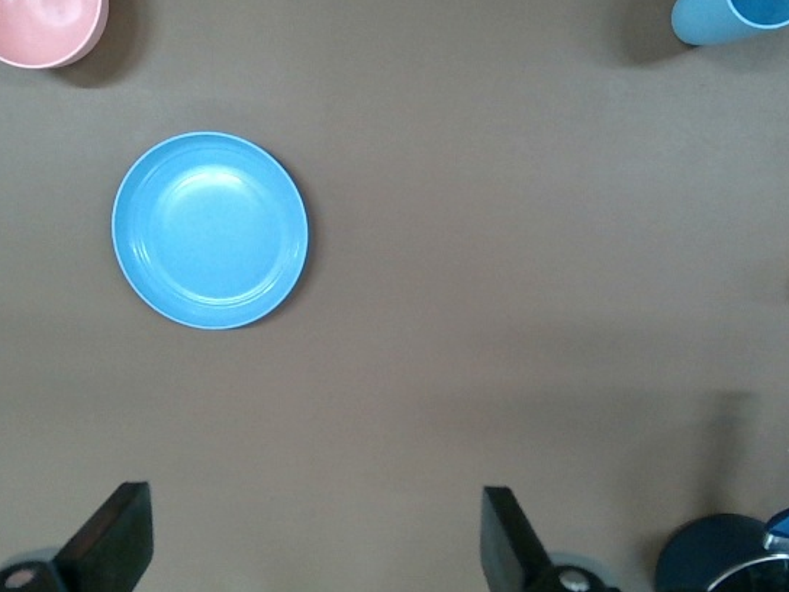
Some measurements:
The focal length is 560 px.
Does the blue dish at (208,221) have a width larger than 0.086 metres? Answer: Yes.
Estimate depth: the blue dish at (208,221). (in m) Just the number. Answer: 0.579
